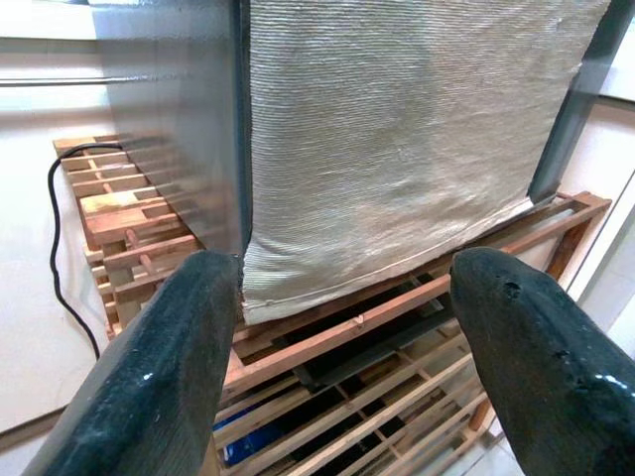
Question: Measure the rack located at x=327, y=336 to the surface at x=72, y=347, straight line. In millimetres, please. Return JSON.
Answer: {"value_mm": 660}

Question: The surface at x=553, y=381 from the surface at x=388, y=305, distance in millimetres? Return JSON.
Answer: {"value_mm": 269}

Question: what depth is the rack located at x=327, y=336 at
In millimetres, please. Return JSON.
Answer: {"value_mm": 293}

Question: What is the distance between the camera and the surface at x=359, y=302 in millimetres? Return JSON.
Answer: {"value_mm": 335}

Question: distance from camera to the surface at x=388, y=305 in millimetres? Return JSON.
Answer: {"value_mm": 328}

